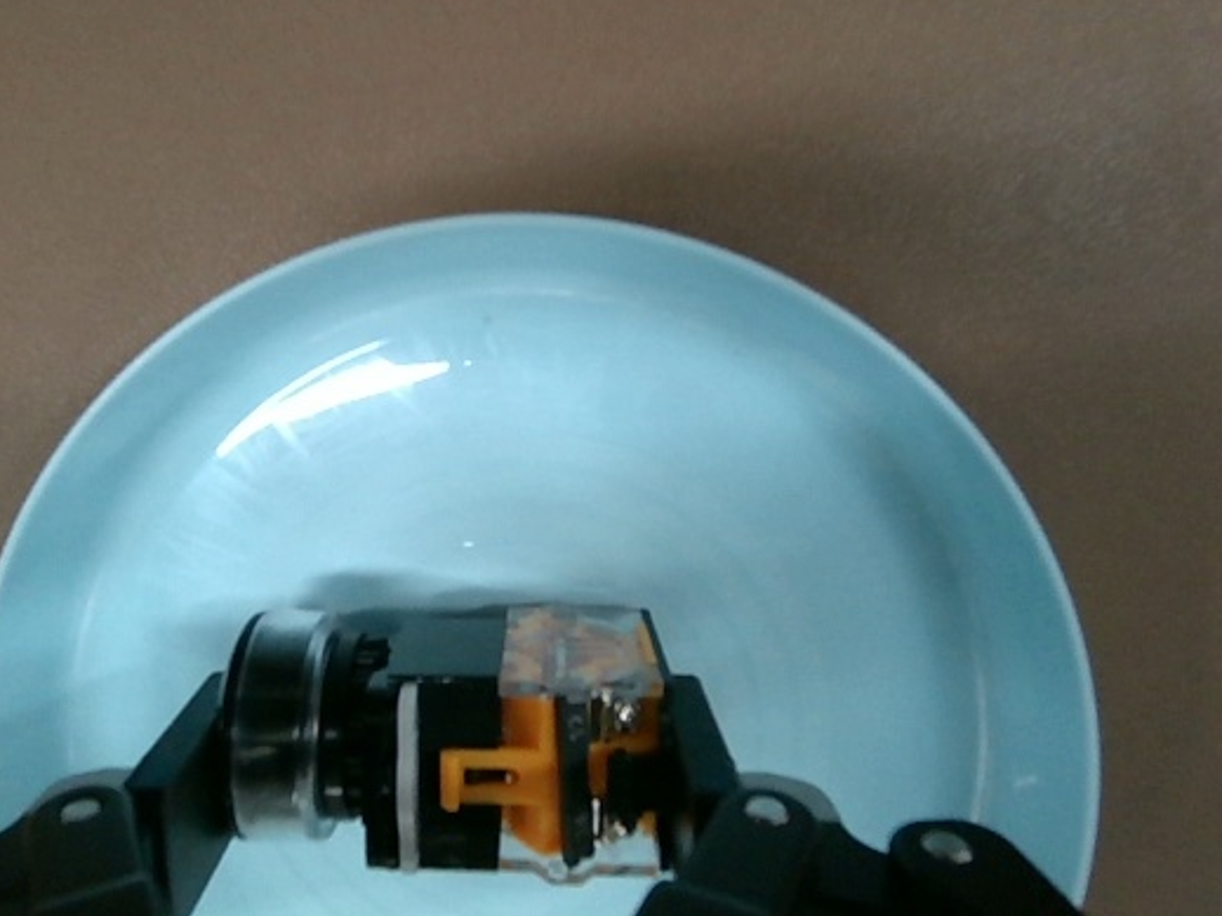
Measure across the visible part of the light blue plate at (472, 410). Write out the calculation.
True span ≈ 16.4 cm
Edges: (27, 508), (1059, 572)
Span in the image = √((1059 − 27)² + (572 − 508)²) = 1034 px
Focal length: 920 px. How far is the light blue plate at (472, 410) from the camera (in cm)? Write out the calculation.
Depth = focal length × true span ÷ span in the image = 920 × 16.4 ÷ 1034 = 14.6 cm
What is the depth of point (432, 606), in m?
0.160
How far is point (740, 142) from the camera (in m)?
0.155
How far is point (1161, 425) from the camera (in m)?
0.156
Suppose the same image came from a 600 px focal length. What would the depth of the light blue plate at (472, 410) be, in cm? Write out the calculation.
Depth = focal length × true span ÷ span in the image = 600 × 16.4 ÷ 1034 = 9.5 cm
